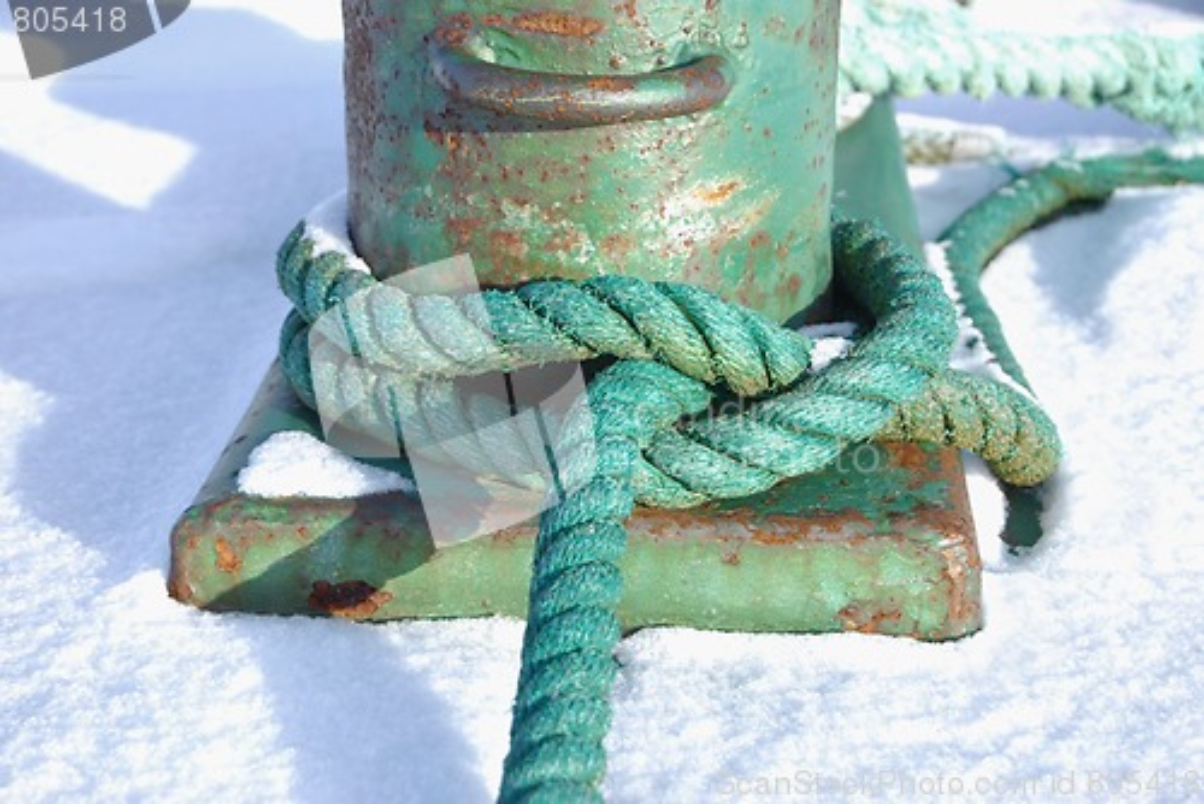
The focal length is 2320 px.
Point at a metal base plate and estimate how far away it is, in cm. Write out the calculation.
Location: (675, 557)
Edge pixels: (176, 542), (978, 564)
Apparent span = √((978 - 176)² + (564 - 542)²) = 802 px
Real span ≈ 38.0 cm
Depth = focal length · real span / apparent span = 2320 · 38.0 / 802 = 109.9 cm
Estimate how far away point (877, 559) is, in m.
1.087
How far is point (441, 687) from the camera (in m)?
1.051
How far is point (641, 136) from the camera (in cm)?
110.5
